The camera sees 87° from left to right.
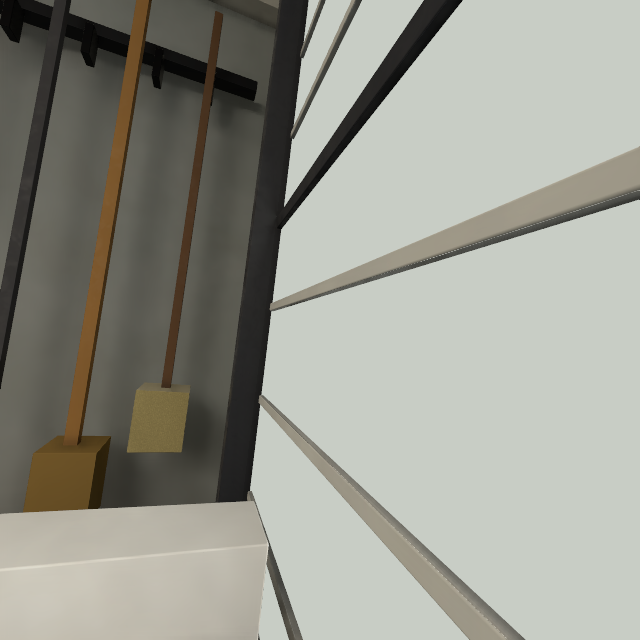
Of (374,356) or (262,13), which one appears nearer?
(374,356)

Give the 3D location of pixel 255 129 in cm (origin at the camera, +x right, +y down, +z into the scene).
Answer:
(-26.3, -77.6, 137.2)

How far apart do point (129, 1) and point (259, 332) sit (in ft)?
4.661

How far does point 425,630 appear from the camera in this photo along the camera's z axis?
187mm

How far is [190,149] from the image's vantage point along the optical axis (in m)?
1.283

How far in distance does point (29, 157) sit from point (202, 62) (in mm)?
667

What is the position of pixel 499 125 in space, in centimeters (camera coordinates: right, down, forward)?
(9.8, -10.6, 18.4)

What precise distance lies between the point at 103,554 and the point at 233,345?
3.420 feet

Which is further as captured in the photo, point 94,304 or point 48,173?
point 48,173

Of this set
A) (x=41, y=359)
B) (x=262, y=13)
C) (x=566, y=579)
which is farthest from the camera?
(x=262, y=13)

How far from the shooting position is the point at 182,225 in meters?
1.262

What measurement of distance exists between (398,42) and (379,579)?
0.423 metres

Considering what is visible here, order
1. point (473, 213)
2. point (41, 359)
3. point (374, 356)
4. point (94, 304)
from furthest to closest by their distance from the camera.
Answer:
point (41, 359), point (94, 304), point (374, 356), point (473, 213)

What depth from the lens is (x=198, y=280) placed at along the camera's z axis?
1.274 m

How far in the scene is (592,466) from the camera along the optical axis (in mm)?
122

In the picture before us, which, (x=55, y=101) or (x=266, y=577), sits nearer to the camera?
(x=266, y=577)

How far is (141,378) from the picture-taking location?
3.922ft

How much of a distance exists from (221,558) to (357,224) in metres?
0.343

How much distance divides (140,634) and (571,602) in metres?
0.332

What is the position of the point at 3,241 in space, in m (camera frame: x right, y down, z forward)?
(-1.013, -0.251, 1.078)

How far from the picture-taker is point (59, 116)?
114.3 centimetres

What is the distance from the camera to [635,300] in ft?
0.380

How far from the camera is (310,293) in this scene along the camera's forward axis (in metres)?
0.442
